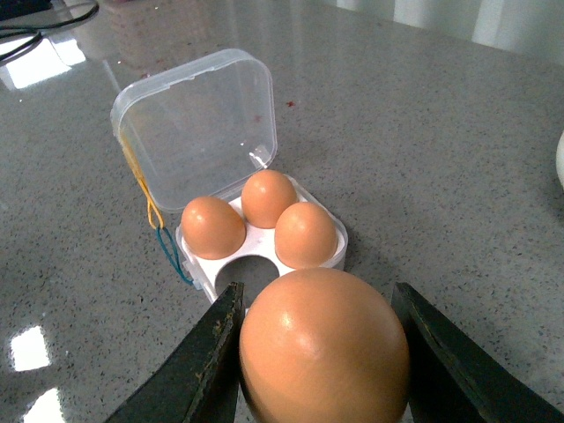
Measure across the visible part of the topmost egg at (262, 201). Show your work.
Physical span ≈ 4.1 cm
Edge pixels: (246, 220), (285, 176)
Span in the image = √((285 - 246)² + (220 - 176)²) = 59 px
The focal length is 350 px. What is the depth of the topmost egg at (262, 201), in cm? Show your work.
Distance from the camera = focal length · physical span / span in the image = 350 · 4.1 / 59 = 24.3 cm
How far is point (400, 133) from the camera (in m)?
0.36
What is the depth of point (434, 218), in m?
0.27
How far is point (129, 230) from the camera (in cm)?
31.1
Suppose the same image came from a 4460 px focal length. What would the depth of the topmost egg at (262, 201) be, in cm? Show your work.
Distance from the camera = focal length · physical span / span in the image = 4460 · 4.1 / 59 = 309.9 cm
